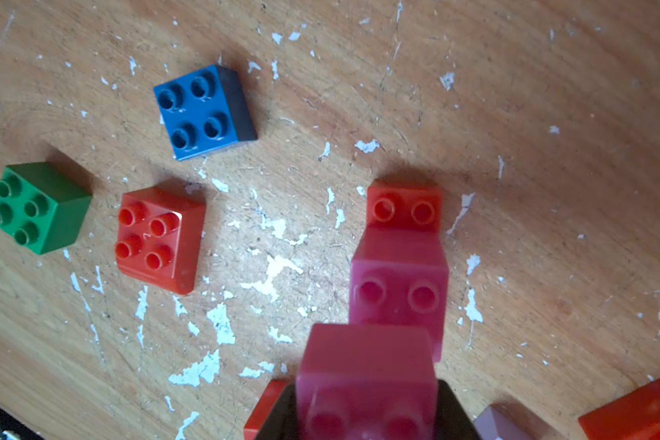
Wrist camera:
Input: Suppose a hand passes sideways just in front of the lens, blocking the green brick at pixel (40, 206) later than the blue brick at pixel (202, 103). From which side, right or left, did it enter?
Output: right
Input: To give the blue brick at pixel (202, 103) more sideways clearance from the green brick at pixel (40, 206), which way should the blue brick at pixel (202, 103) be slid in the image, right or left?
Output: right
